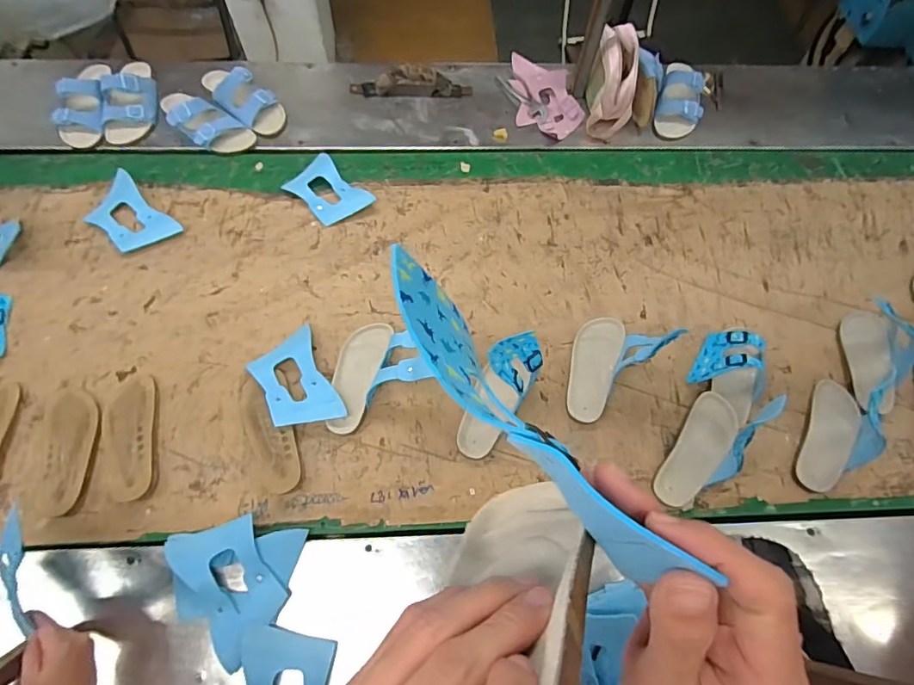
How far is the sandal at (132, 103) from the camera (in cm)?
110.2
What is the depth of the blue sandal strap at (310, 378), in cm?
84.4
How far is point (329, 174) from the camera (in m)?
1.032
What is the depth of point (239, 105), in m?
1.093
